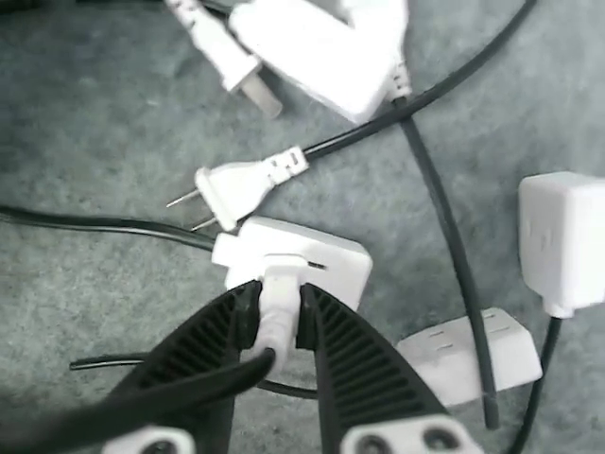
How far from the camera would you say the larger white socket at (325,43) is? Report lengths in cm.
~13.2 centimetres.
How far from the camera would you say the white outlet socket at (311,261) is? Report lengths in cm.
~15.9 centimetres.
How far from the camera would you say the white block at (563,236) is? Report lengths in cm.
~15.4 centimetres.
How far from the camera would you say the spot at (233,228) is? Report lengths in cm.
~16.7 centimetres.
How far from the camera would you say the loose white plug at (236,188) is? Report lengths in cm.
~15.8 centimetres.
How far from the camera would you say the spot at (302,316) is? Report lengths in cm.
~12.6 centimetres.
